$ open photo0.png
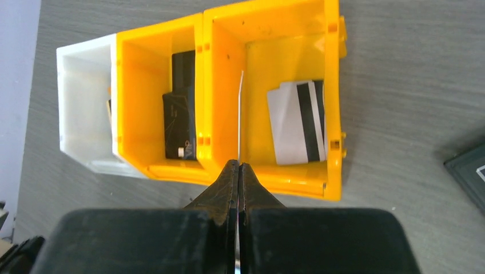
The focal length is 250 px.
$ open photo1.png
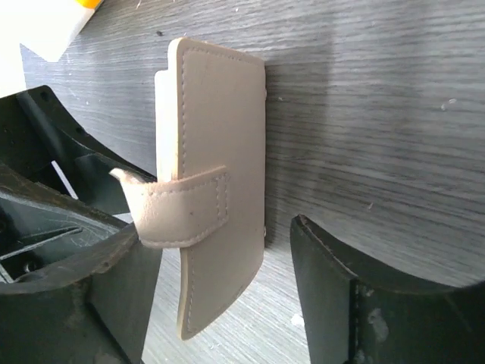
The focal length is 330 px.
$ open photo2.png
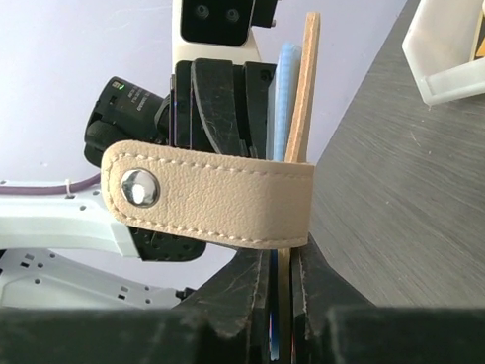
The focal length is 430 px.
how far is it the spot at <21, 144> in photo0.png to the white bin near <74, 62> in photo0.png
approx. 34.3 cm

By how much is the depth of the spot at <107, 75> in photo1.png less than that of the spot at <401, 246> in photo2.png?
10.6 cm

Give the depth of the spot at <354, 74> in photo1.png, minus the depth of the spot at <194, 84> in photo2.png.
-10.1 cm

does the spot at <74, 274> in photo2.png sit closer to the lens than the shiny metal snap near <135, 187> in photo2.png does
no

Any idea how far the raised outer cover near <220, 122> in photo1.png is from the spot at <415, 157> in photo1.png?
approx. 7.5 cm

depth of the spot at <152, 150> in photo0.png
approx. 31.9 cm

